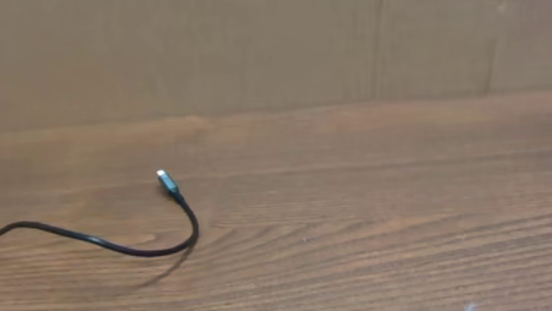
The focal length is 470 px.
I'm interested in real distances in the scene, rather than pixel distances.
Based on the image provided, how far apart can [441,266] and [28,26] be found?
52.8 centimetres

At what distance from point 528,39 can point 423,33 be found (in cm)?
13.2

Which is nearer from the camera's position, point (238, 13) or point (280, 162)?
point (280, 162)

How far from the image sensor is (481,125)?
1.822ft

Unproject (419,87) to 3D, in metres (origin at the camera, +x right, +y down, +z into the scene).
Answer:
(0.184, -0.088, 0.633)

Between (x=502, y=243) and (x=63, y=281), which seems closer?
(x=63, y=281)

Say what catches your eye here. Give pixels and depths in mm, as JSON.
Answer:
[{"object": "brown cardboard wall", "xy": [205, 15], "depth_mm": 569}]

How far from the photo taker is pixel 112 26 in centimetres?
56.5

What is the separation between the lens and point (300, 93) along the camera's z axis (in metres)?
0.623

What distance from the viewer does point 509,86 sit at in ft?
2.104

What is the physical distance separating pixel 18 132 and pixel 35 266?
309 mm

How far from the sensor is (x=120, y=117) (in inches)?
24.37

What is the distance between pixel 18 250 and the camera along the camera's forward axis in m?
0.382

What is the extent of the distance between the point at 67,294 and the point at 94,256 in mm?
43

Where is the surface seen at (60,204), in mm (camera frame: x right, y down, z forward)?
(-212, 48, 442)

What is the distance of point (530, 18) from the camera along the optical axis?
603mm

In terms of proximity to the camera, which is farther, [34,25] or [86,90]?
[86,90]

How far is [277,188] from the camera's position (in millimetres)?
454
